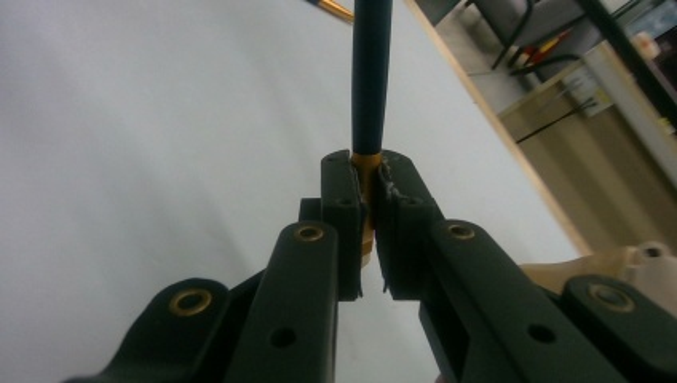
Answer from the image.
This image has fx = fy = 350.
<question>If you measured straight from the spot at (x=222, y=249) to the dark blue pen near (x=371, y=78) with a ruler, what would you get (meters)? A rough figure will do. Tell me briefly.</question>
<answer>Roughly 0.09 m in a straight line.</answer>
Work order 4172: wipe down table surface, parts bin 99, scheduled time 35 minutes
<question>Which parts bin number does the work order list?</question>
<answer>Bin 99</answer>
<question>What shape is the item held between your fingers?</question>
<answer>It is long, thin and rod-like.</answer>
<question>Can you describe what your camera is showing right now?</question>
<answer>My black gripper is holding a slim, dark blue object with a gold-coloured section over a white surface. Part of another item with a gold-coloured section lies at the top edge of the view. Off to the right, beyond the edge of the surface, there is a blurry room with what looks like a chair.</answer>
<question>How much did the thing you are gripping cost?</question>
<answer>I can't tell its price from the photo.</answer>
